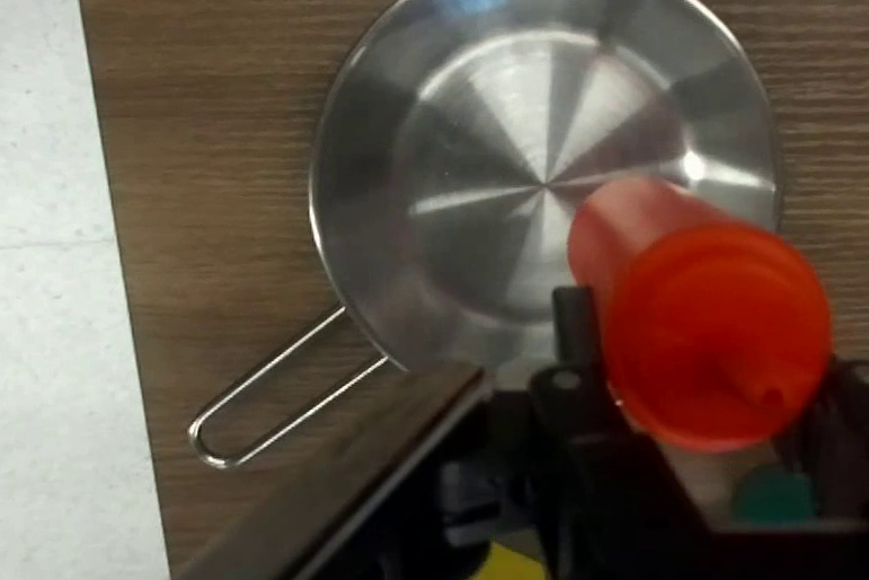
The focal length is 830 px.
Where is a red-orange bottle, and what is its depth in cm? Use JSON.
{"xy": [714, 312], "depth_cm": 13.1}
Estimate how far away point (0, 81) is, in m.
0.95
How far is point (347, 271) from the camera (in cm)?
24.6
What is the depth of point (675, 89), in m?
0.25
